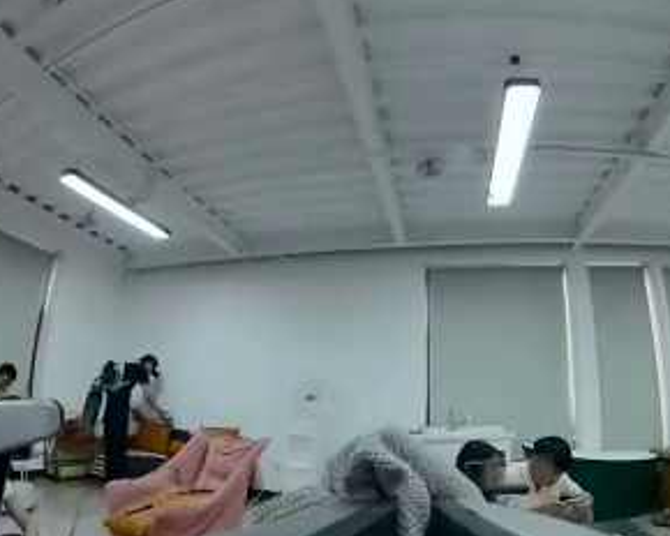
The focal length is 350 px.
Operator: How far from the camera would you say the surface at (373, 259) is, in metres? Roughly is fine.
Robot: 3.81 metres
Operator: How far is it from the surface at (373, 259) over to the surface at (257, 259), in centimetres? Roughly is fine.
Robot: 138 centimetres
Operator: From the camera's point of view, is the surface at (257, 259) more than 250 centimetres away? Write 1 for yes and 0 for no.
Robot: 1
